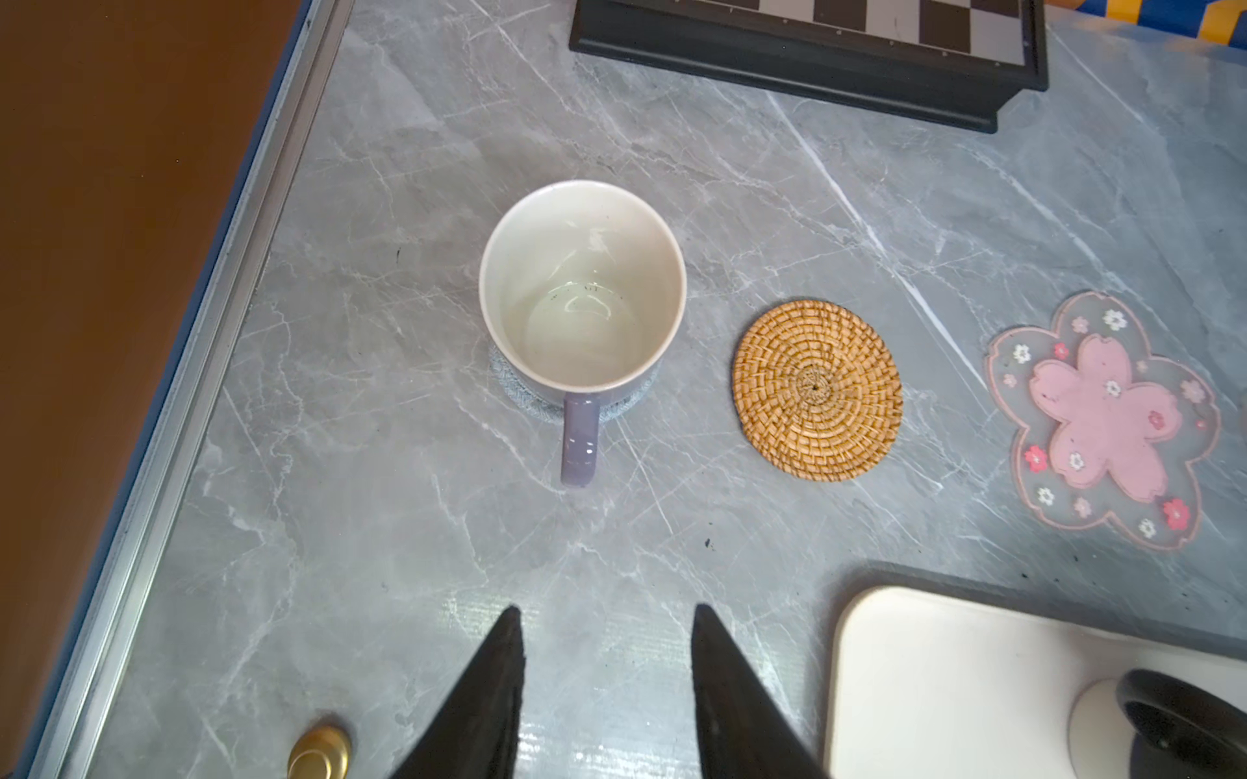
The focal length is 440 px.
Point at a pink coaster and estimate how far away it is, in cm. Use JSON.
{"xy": [1114, 412], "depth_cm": 28.2}
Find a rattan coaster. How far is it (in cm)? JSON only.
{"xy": [816, 382], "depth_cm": 27.1}
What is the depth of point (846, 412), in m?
0.268
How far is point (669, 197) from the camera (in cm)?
29.5
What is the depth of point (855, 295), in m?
0.289
